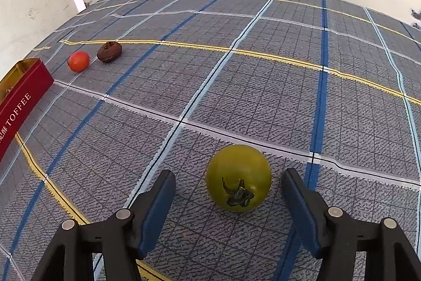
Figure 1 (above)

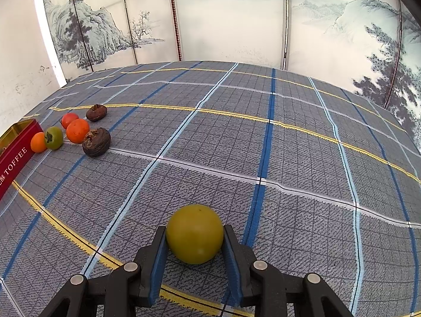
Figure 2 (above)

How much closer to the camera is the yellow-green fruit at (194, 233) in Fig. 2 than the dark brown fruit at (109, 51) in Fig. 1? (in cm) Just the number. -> 13.7
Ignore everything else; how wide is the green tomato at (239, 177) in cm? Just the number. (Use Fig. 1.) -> 3.5
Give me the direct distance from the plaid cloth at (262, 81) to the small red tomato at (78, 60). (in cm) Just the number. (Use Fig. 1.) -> 25.5
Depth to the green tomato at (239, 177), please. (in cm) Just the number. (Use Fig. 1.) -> 9.8
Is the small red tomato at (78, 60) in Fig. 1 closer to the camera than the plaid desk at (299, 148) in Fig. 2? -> no
